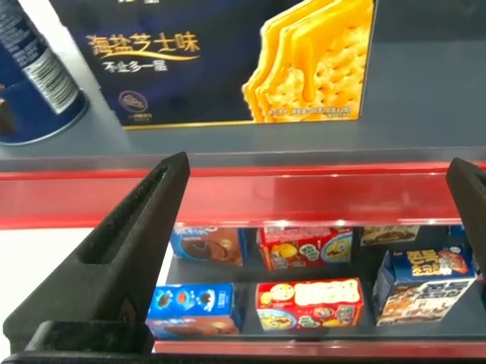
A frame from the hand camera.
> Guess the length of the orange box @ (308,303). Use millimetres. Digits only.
145
